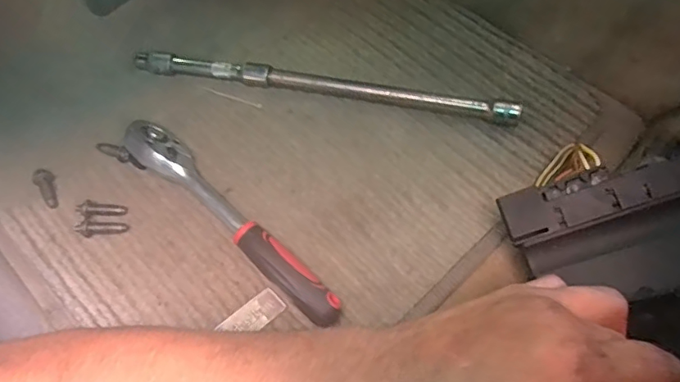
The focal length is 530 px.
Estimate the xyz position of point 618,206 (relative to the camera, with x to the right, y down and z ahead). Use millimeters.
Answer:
(187, 10, 357)

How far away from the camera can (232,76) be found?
52.7 centimetres

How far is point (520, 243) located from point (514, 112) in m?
0.145

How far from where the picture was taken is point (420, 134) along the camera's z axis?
489 mm

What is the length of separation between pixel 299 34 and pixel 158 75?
0.151 metres

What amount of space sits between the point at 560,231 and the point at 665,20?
24.1 centimetres

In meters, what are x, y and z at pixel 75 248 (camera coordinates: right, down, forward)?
(-0.214, 0.047, 0.431)

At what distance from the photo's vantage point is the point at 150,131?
1.497 ft

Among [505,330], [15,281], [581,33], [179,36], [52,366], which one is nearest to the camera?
[52,366]

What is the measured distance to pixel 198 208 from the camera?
452 millimetres

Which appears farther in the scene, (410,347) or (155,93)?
(155,93)

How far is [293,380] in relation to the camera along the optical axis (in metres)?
0.230

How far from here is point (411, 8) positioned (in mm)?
560

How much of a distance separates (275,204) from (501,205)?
18.5 cm

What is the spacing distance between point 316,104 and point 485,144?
16.1 centimetres

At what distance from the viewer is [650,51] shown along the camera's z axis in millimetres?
485

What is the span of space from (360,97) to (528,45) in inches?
6.89

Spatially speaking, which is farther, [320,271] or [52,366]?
[320,271]

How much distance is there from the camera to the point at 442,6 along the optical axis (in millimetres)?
556

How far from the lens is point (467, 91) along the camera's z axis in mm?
509

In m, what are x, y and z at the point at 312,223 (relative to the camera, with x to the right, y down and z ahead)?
(-0.023, 0.027, 0.449)

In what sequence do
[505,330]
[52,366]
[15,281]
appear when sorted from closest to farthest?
[52,366], [505,330], [15,281]

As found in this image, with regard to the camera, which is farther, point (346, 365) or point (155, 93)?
point (155, 93)
